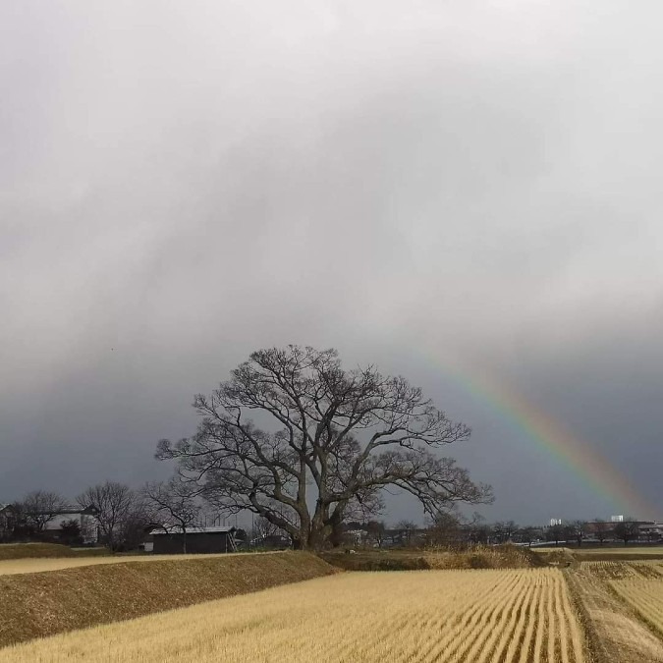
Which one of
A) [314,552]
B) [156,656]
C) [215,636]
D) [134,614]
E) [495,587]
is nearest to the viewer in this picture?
[156,656]

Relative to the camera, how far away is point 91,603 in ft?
74.7

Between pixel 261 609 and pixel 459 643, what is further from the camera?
pixel 261 609

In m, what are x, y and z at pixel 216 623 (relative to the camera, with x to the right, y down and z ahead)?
(-3.45, 8.75, 21.14)

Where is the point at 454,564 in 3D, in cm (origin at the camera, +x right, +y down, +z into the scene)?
(930, 1764, 5338)

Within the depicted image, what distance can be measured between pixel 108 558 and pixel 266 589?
18339mm

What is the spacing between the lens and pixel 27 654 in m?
15.5

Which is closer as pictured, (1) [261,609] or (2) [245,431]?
(1) [261,609]

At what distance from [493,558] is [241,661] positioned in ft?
144

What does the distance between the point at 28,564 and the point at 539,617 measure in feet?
93.6

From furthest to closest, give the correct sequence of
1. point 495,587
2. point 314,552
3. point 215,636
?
1. point 314,552
2. point 495,587
3. point 215,636

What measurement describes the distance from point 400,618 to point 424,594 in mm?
8709

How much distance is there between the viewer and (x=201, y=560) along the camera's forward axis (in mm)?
36188

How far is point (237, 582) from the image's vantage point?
35.0 meters

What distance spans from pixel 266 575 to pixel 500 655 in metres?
25.2

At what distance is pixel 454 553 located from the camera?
180ft

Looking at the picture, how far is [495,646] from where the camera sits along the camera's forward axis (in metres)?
17.4

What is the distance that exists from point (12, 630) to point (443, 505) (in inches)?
1592

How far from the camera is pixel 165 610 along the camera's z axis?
25.5 meters

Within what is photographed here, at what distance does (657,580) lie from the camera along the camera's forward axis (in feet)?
146

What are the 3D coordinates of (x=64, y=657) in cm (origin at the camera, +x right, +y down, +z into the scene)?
(-573, 700, 1512)

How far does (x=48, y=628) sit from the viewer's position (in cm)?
1950

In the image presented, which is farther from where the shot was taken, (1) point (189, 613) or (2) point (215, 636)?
(1) point (189, 613)
